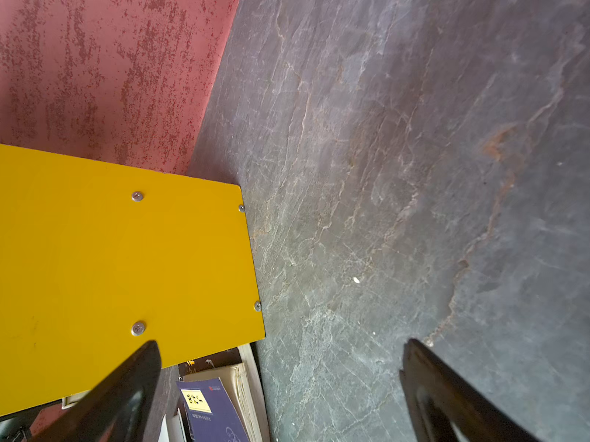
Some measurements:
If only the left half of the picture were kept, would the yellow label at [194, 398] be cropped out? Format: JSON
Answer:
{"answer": "no"}
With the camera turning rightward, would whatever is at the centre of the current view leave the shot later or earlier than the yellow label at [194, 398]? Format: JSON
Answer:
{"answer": "later"}
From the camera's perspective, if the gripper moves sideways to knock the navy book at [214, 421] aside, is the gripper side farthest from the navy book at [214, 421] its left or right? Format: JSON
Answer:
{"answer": "right"}
